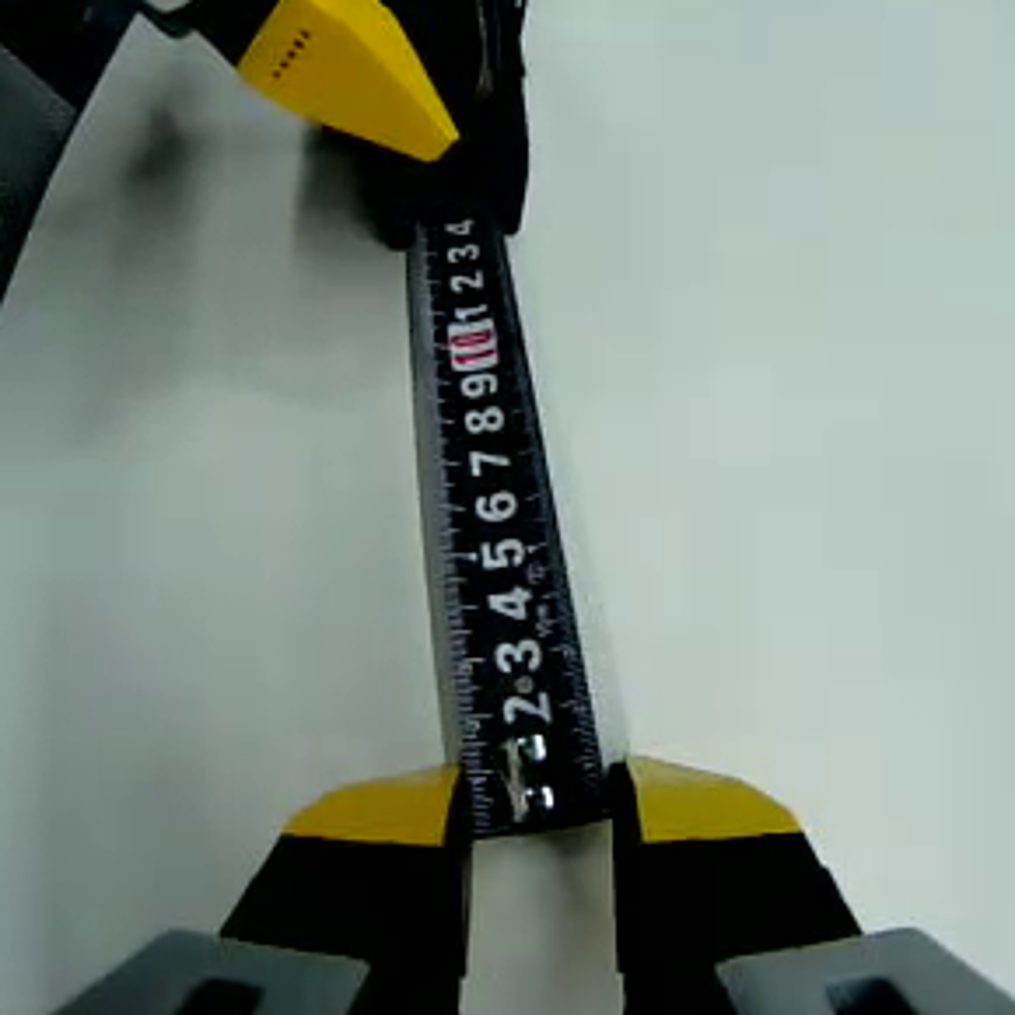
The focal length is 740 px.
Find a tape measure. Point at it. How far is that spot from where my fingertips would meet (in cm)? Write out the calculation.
Where the fingertips would meet: at (541, 761), depth ≈ 12.5 cm
Tape measure: at (509, 659), depth ≈ 12.5 cm
Ahead = object depth - fingertip depth = 12.5 - 12.5 = 0.0 cm
Right of the fingertips ≈ -0.6 cm
Down from the fingertips ≈ -2.0 cm
Straight-line distance = √(ahead² + right² + down²) = √(0.0² + (-0.6)² + (-2.0)²) = 2.1 cm
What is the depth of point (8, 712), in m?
0.133
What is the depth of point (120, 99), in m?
0.259
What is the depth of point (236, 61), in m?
0.143
